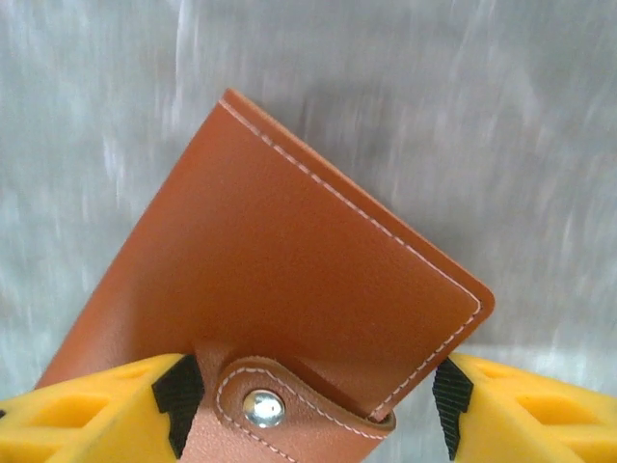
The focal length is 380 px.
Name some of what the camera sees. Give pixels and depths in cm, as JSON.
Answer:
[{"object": "reddish-brown stitched leather card holder", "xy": [289, 280], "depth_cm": 8.3}, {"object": "silver snap button", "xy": [263, 408], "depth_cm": 8.7}]

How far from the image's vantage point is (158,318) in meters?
0.09

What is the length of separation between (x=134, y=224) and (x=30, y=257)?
31 millimetres

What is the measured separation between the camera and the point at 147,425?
0.07 meters

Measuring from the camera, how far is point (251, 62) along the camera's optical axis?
0.283 ft

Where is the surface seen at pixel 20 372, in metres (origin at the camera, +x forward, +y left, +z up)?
(0.110, 0.086, -0.043)

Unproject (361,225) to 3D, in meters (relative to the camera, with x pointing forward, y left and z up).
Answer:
(0.078, -0.010, 0.001)

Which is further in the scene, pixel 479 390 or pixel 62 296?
pixel 62 296

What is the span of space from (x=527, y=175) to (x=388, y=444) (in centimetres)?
8.6

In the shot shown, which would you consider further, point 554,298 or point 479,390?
point 554,298

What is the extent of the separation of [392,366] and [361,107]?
6.0cm

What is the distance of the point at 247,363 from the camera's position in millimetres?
85

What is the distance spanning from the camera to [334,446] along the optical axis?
0.09 metres

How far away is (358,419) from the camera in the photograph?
0.287 ft

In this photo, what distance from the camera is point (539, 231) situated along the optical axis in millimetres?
94

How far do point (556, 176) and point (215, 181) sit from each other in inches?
3.16

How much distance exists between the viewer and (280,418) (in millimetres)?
88
